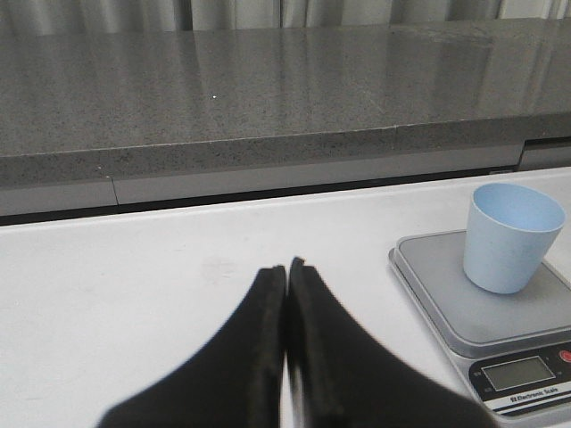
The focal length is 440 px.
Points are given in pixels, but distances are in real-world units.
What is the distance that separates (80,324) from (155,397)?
1.363 ft

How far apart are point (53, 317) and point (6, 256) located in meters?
0.131

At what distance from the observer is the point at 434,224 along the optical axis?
56.2 cm

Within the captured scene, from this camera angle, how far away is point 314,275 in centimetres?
11.2

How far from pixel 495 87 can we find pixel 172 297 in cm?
58.8

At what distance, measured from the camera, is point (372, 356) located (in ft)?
0.244

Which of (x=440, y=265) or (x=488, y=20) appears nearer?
(x=440, y=265)

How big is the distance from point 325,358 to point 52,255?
20.33 inches

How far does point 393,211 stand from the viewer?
585 millimetres

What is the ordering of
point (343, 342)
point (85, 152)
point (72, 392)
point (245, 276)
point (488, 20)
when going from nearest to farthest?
1. point (343, 342)
2. point (72, 392)
3. point (245, 276)
4. point (85, 152)
5. point (488, 20)

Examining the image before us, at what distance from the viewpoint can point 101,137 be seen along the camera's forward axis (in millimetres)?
550

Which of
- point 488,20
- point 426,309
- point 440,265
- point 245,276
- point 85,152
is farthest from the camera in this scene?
point 488,20

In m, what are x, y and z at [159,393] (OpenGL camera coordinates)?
(-0.018, -0.029, -0.064)

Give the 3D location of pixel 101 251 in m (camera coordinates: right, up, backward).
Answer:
(-0.217, -0.067, -0.516)

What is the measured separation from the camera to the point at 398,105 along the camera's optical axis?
0.644 metres

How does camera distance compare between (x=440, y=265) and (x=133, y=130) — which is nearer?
(x=440, y=265)

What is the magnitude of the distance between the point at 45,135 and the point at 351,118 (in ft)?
1.304

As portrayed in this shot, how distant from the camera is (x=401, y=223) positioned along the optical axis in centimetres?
56.4

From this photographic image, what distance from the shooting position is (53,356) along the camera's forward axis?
395 mm

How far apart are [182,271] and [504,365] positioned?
32.4 centimetres

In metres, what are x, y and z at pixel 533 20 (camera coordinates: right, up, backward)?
(0.649, 0.456, -1.154)

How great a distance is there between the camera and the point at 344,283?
47.3cm

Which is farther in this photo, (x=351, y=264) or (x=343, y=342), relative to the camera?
(x=351, y=264)
